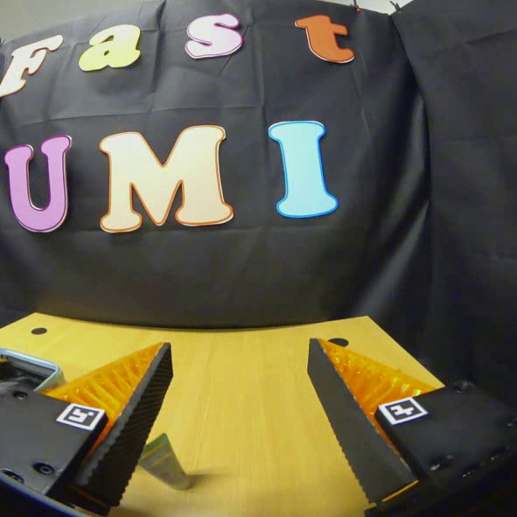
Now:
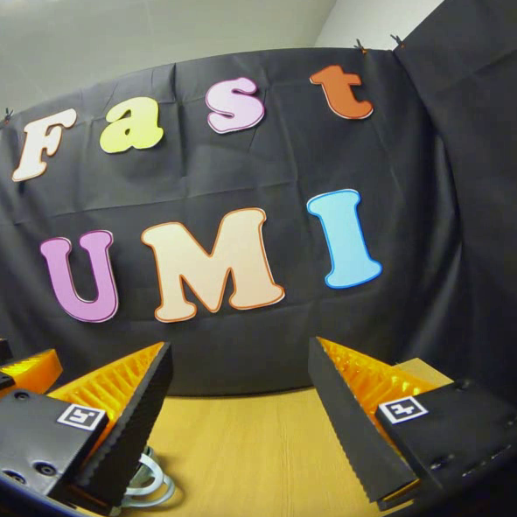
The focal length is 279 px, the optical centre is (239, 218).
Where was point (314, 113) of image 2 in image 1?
[292, 51]
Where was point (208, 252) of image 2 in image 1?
[162, 163]
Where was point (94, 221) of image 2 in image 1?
[59, 130]
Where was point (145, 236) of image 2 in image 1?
[103, 143]
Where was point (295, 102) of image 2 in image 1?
[275, 40]
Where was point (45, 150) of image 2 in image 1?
[27, 70]
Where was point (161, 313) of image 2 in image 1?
[106, 222]
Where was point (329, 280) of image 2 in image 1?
[281, 207]
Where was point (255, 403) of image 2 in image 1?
[189, 334]
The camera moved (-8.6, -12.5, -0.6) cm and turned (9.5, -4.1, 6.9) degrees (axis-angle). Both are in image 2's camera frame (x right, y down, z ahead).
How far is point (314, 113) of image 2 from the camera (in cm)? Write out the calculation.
Match in image 1: (292, 51)
Lens distortion: too large to triangulate
Depth ≈ 88.2 cm
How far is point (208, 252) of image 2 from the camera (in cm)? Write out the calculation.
Match in image 1: (162, 163)
Lens distortion: too large to triangulate
Depth ≈ 75.3 cm
